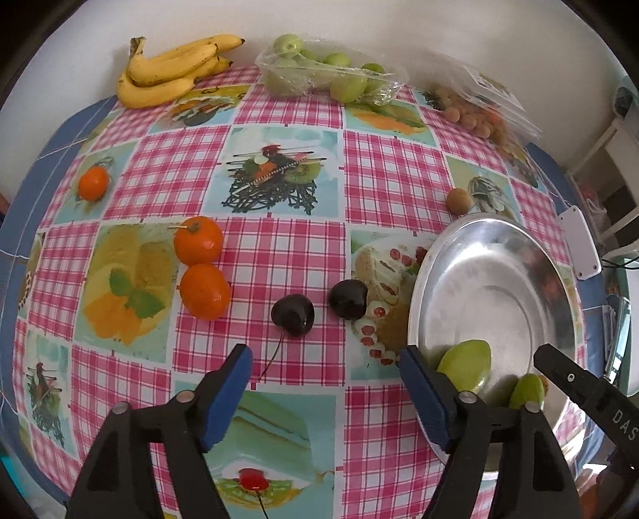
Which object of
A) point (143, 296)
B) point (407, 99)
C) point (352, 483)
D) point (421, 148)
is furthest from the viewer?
point (407, 99)

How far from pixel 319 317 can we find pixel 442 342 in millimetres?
100

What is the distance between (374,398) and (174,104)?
431 millimetres

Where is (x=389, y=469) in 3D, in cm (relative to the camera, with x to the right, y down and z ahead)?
(4.9, 13.9, 13.8)

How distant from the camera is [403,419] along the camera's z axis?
0.153m

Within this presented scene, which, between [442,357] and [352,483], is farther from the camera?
[442,357]

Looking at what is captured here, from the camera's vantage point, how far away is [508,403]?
162 mm

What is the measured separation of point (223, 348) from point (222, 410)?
0.088 m

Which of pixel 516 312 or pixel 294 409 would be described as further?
pixel 516 312

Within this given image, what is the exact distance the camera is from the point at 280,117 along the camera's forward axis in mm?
232

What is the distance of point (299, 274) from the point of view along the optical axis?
17.9 centimetres

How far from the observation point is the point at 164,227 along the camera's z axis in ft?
0.582

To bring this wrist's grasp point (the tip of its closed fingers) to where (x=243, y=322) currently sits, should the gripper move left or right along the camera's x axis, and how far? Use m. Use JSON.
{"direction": "left", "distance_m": 0.056}

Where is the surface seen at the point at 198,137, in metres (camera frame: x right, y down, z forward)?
(-0.139, -0.159, 0.212)

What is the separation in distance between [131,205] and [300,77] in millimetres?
230

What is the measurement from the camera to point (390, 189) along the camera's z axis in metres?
0.217

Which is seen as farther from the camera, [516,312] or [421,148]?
[421,148]

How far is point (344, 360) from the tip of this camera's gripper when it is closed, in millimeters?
41

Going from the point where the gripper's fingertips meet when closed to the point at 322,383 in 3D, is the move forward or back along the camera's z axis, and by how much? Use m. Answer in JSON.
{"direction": "forward", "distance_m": 0.026}

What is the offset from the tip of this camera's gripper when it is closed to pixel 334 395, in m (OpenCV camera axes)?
(0.008, 0.043, 0.024)

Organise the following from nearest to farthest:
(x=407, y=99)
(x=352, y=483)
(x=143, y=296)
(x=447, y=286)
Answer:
(x=352, y=483), (x=143, y=296), (x=447, y=286), (x=407, y=99)

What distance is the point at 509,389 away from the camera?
167 mm

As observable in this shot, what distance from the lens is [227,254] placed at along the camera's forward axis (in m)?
0.177

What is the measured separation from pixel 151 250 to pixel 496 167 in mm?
428

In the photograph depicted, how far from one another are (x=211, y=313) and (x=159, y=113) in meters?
0.316

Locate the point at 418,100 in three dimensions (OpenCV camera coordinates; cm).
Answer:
(15.3, -29.4, 29.7)

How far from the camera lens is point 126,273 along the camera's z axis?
160 millimetres
